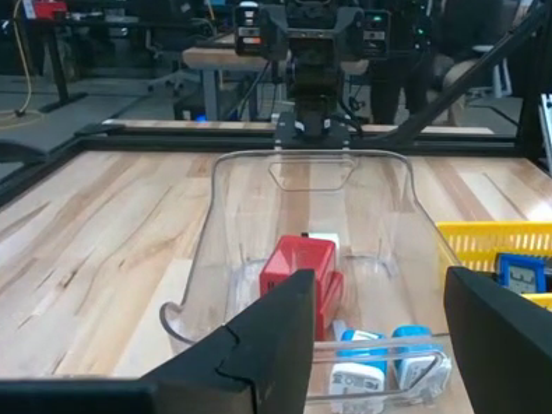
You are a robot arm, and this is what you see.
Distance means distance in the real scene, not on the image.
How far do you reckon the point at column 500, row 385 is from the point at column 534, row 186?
approx. 64.9 centimeters

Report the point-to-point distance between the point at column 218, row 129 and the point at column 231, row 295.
approx. 48.1 centimeters

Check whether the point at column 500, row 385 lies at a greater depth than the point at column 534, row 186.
no

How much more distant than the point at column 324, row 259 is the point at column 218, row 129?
approx. 48.8 centimeters

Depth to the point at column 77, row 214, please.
approx. 57.2 centimeters

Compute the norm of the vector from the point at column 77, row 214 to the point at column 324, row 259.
approx. 34.9 centimeters

